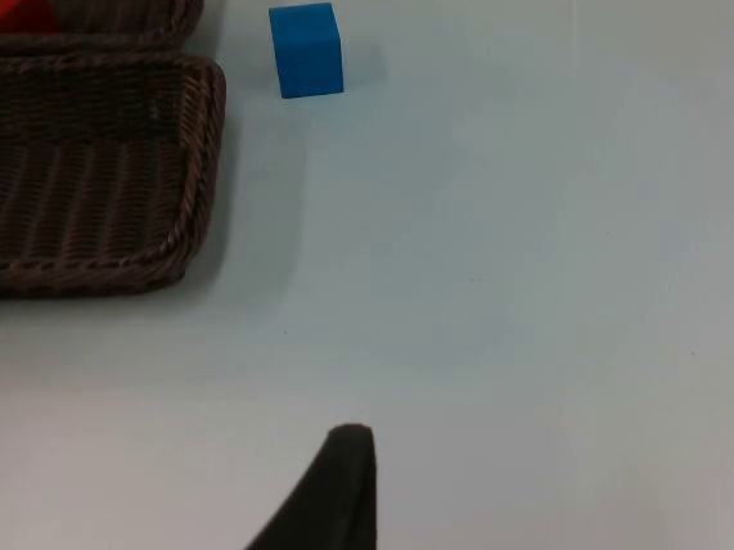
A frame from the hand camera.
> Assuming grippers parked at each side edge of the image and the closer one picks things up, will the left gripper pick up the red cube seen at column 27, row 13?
yes
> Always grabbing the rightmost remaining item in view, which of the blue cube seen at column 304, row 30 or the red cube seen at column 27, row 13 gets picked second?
the red cube
